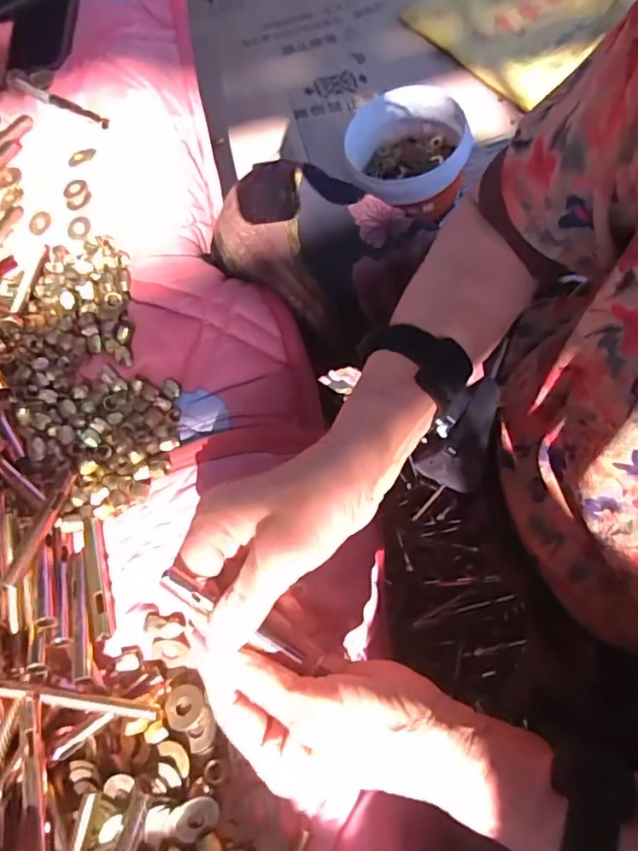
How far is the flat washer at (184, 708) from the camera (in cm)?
32.3
